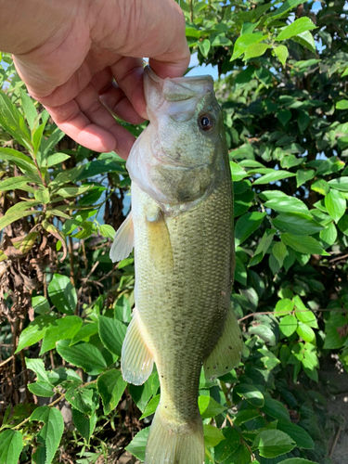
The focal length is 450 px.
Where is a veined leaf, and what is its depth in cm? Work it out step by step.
Pixel: (83, 356)
Opposite edges: (57, 343), (106, 367)
Apparent size = √((106 - 57)² + (367 - 343)²) = 55 px
Real size ≈ 6.0 cm
Depth = focal length × real size / apparent size = 450 × 6.0 / 55 = 49.1 cm
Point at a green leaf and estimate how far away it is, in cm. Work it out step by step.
Pixel: (297, 224)
Opposite edges: (272, 220), (323, 228)
Apparent size = √((323 - 272)² + (228 - 220)²) = 52 px
Real size ≈ 6.0 cm
Depth = focal length × real size / apparent size = 450 × 6.0 / 52 = 51.9 cm
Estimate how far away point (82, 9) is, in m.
0.387
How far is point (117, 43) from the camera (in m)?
0.415
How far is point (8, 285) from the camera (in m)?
0.509
